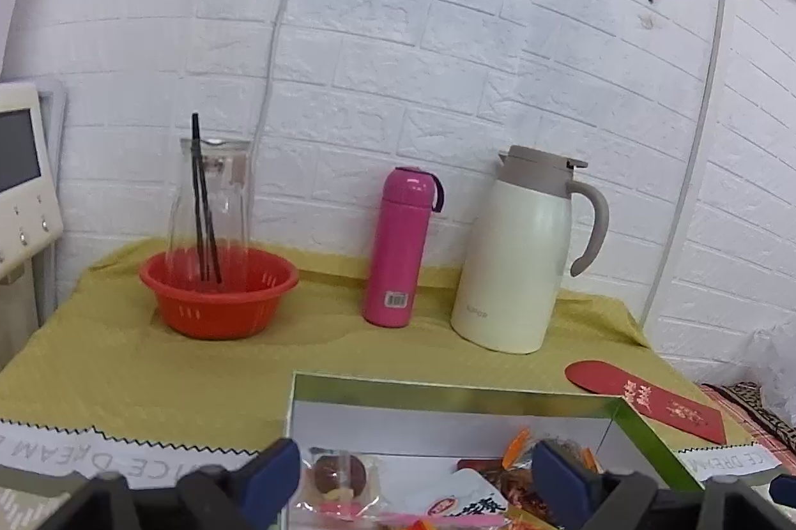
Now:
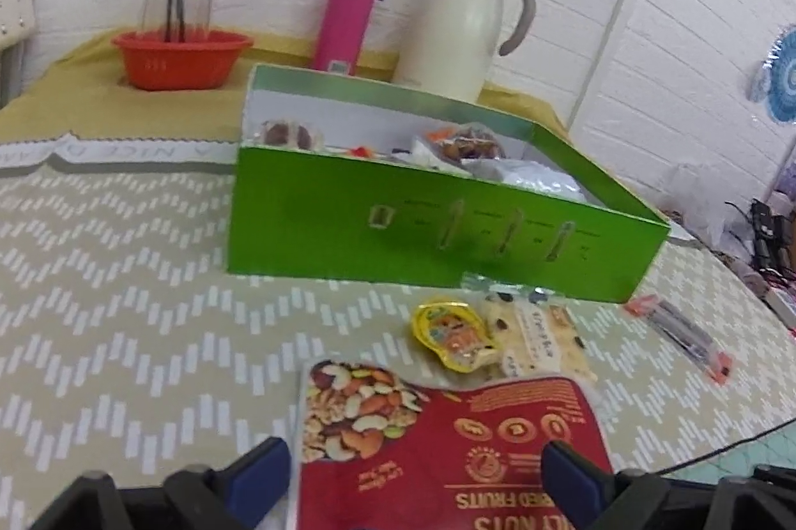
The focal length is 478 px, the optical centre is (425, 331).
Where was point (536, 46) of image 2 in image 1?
[606, 240]
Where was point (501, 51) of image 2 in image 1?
[572, 270]
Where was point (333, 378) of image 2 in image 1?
out of view
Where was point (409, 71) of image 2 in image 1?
[473, 298]
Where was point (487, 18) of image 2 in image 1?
[555, 232]
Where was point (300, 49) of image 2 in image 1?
[353, 269]
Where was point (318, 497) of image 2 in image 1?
out of view
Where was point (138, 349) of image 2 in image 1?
out of view
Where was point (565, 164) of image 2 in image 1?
[654, 459]
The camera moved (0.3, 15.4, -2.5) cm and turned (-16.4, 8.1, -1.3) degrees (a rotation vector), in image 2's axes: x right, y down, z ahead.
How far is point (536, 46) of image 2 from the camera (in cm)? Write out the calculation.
Same point in image 1: (606, 240)
Lens distortion: too large to triangulate
Depth by eye ≈ 70.5 cm
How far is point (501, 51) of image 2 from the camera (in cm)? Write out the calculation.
Same point in image 1: (572, 270)
Lens distortion: too large to triangulate
Depth by eye ≈ 56.4 cm
